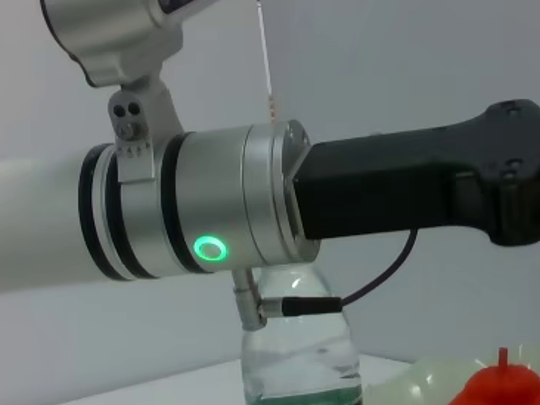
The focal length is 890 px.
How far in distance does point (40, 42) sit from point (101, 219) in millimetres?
517

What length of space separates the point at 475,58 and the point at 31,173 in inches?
16.45

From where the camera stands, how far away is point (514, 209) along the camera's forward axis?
32.8cm

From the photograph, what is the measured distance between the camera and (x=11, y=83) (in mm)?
847

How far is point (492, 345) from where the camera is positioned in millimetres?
743

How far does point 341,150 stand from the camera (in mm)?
373

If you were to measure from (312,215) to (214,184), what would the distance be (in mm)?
42

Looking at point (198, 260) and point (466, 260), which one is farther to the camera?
point (466, 260)

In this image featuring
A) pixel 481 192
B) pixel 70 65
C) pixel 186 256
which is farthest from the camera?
pixel 70 65

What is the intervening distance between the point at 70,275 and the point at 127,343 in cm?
51.7

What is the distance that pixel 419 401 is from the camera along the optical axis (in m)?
0.570

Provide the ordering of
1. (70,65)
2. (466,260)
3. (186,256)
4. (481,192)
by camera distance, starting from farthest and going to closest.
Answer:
1. (70,65)
2. (466,260)
3. (186,256)
4. (481,192)

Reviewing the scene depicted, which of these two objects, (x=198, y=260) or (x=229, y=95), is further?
(x=229, y=95)

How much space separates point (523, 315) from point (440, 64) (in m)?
0.218

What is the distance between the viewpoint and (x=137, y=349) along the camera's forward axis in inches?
35.84

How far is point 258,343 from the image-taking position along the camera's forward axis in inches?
17.27

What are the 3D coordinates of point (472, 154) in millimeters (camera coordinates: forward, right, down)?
(344, 79, -19)

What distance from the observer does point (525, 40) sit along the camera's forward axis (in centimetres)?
66.1

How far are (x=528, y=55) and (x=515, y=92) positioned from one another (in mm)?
31

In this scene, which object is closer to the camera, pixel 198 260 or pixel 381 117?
pixel 198 260

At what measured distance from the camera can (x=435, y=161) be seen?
1.138 feet

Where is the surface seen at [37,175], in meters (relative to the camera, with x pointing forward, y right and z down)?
(0.400, -0.101, -0.012)

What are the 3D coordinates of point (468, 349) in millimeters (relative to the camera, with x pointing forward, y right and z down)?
(769, 174, 129)
